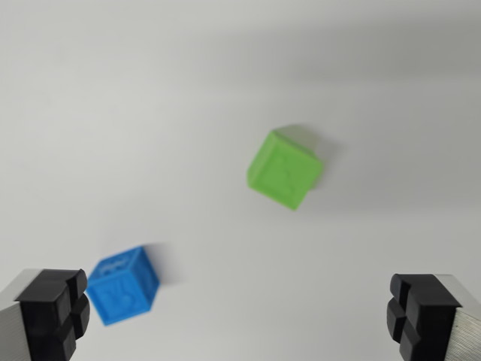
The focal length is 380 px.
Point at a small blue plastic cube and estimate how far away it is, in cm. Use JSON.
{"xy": [122, 285], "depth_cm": 40.0}
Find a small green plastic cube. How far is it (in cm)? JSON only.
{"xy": [284, 169], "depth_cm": 36.4}
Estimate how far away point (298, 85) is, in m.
0.396
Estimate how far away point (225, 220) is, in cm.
43.5
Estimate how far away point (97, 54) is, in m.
0.385
